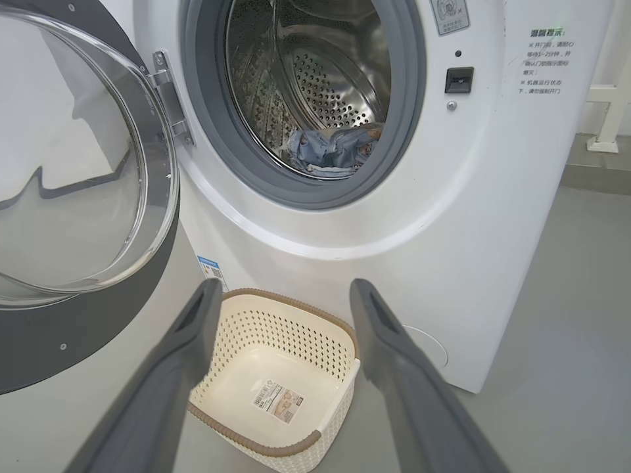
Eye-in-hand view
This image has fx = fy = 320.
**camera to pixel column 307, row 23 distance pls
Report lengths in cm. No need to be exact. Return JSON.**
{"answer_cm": 59}

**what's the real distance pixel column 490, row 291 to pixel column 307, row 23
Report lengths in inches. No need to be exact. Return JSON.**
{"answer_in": 21}

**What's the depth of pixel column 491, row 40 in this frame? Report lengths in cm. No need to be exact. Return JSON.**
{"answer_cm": 26}

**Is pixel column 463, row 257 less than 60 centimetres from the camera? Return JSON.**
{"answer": true}

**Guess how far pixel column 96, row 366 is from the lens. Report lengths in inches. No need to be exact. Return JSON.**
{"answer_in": 24}

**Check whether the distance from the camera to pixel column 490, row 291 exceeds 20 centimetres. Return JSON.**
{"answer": true}

